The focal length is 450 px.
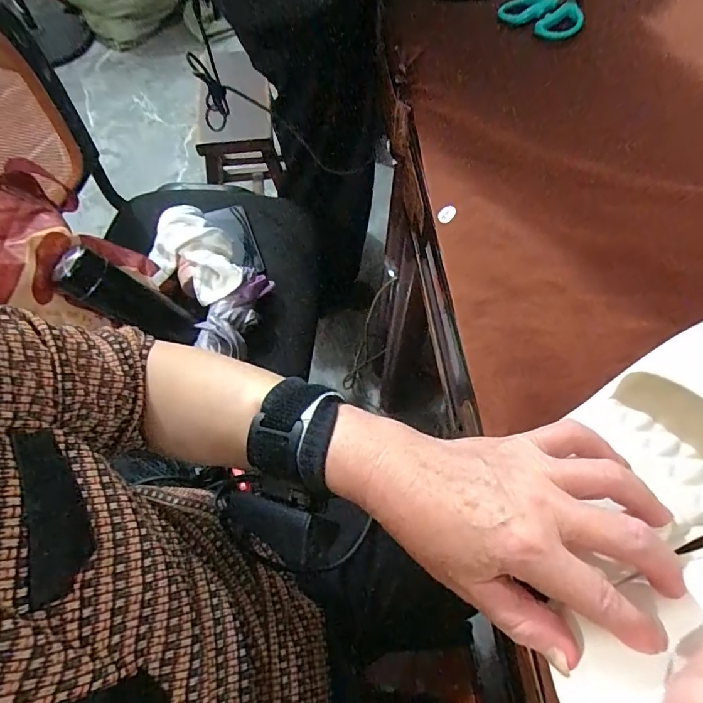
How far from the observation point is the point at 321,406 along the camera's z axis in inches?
10.44

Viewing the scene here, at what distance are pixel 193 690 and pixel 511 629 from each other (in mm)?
168

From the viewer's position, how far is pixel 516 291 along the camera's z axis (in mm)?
331

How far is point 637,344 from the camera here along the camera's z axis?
30.8 cm

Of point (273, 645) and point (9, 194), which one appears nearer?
point (273, 645)

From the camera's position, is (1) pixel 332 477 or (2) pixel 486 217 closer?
(1) pixel 332 477

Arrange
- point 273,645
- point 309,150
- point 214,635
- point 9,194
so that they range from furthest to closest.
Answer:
point 309,150
point 9,194
point 273,645
point 214,635

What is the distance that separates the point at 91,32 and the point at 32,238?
232.5 centimetres

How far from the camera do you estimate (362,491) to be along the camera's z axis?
23.8 centimetres

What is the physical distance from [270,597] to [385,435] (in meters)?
0.192

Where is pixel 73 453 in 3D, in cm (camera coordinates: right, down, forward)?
(-14.7, 5.4, 23.8)

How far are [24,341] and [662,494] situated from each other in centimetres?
35.6

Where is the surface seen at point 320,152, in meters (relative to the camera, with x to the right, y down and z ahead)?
(-0.058, -0.369, 0.837)

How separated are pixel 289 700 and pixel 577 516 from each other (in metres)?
0.246

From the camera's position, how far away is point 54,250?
0.566m

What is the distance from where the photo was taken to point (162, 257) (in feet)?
2.362

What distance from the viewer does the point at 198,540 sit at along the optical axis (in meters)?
0.354

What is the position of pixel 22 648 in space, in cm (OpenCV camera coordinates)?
(-12.8, 11.5, 17.6)

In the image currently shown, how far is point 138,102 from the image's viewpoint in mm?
1939

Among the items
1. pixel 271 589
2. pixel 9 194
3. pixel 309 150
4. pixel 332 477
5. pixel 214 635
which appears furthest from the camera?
pixel 309 150

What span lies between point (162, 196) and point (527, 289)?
31.75 inches

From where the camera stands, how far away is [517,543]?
0.201m

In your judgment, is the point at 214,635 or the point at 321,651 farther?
the point at 321,651
